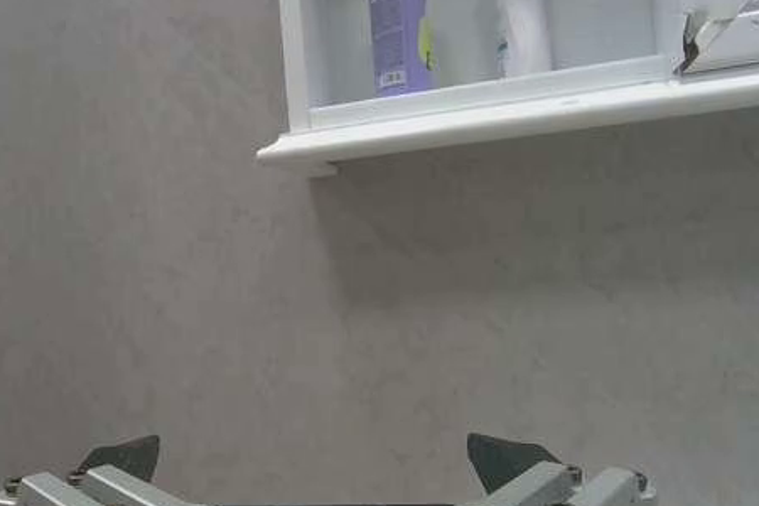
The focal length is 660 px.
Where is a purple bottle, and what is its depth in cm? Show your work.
Pixel: (397, 0)
Edge pixels: (372, 20), (426, 15)
Size in the image = sqrt((426 - 372)^2 + (20 - 15)^2) = 54 px
True size: about 4.0 cm
Depth = focal length * true size / size in the image = 660 * 4.0 / 54 = 48.9 cm
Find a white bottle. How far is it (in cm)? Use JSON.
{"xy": [523, 49], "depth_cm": 50.4}
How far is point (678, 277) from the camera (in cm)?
52.4
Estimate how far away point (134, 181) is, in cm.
67.3
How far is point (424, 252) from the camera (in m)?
0.589
